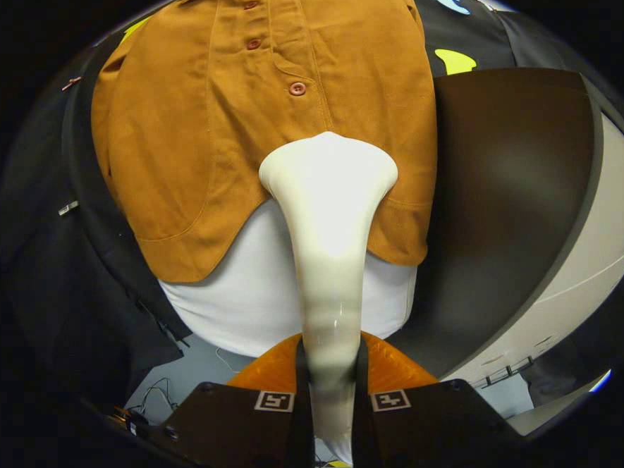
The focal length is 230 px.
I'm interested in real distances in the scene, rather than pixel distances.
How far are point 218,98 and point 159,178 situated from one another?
0.356 feet

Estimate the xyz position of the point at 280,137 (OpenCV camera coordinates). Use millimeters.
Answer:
(-29, -94, 180)

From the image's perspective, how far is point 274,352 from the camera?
110 millimetres

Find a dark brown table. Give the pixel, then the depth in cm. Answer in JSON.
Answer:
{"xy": [512, 207], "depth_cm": 10.0}

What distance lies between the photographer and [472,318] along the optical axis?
0.161 metres

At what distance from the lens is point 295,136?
0.592ft

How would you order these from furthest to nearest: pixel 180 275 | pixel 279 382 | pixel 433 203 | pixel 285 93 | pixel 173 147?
1. pixel 180 275
2. pixel 433 203
3. pixel 173 147
4. pixel 285 93
5. pixel 279 382

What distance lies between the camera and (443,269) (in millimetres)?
211

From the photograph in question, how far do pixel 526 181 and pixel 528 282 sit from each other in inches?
2.81

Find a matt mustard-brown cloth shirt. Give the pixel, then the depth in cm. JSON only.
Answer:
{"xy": [216, 137], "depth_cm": 18.3}

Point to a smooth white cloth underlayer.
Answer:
(244, 299)

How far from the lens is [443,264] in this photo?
21.1 centimetres

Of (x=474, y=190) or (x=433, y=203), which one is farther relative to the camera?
(x=433, y=203)

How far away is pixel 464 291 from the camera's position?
0.564ft

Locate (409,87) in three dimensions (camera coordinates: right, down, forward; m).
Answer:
(0.079, -0.147, 0.146)

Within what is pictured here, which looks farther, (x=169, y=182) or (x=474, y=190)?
(x=169, y=182)

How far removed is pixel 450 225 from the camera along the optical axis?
0.612 feet

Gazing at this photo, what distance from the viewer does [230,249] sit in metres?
0.221

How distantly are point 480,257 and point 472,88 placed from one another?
0.149 meters

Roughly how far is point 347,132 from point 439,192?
11.0 centimetres
